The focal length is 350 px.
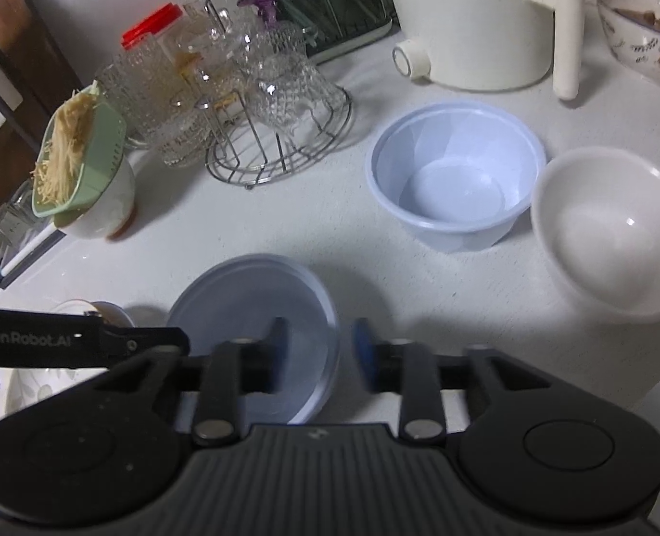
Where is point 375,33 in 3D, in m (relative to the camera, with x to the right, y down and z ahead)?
(0.064, -0.310, 0.400)

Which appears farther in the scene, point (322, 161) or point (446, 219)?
point (322, 161)

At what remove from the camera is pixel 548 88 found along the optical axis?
273mm

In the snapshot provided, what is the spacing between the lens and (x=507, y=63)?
0.26 m

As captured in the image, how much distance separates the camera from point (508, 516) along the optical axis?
0.123 ft

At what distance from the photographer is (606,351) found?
0.522 ft

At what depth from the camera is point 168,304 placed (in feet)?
0.93

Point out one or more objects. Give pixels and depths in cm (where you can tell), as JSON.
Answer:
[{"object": "white bowl", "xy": [612, 231], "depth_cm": 18.7}, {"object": "blue plastic bowl", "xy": [456, 183], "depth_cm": 25.3}, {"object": "patterned bowl", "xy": [646, 44]}]

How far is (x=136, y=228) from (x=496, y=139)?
0.37m

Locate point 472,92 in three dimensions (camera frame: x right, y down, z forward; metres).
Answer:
(0.143, -0.170, 0.301)

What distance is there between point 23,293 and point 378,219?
52.9cm

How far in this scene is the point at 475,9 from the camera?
8.56 inches

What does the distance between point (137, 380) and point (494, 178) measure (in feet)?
0.85

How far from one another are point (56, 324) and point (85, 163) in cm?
24.2

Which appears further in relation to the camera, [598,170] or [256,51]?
[256,51]

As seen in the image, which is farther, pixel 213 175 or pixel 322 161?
pixel 213 175

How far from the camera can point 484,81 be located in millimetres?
282

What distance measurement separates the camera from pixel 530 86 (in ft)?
0.92
